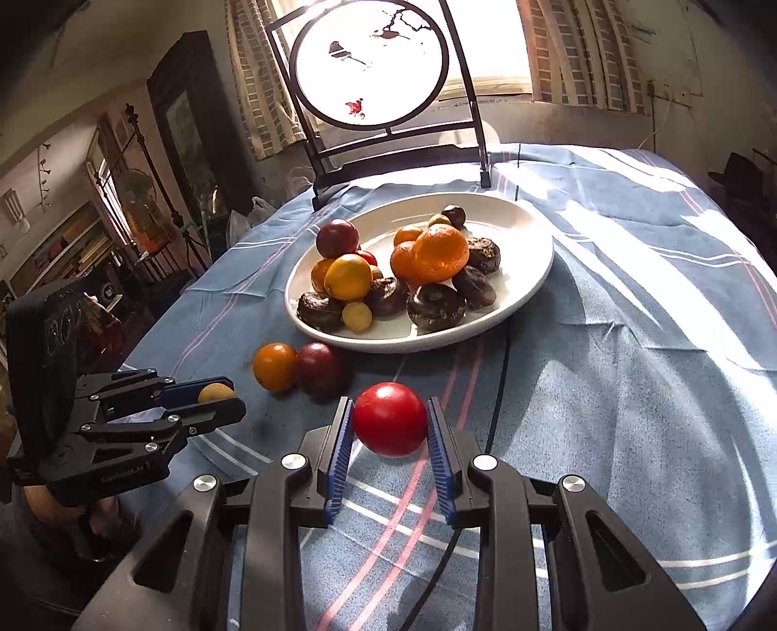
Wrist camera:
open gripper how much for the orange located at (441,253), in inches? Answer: About 1.6 inches, judging by the image.
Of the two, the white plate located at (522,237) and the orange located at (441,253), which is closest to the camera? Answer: The orange is closest.
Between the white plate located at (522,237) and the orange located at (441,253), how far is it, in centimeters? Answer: Approximately 11.7 centimeters.
